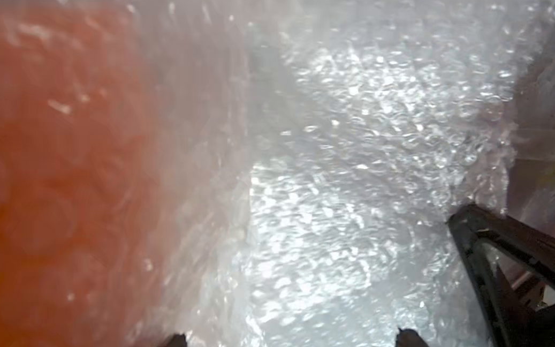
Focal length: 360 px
Looking at this photo, what's the depth of the surface at [405, 268]?
(A) 0.179 meters
(B) 0.271 meters
(A)
Looking at this photo, what's the depth of the surface at [434, 92]?
(A) 0.230 meters
(B) 0.061 meters
(C) 0.095 meters
(D) 0.148 meters
(D)
Looking at this photo, what's the depth of the surface at [336, 67]?
(A) 0.135 meters
(B) 0.193 meters
(A)
Looking at this photo, what's the depth of the surface at [385, 261]?
(A) 0.072 meters
(B) 0.046 meters
(C) 0.113 meters
(D) 0.179 meters
(D)
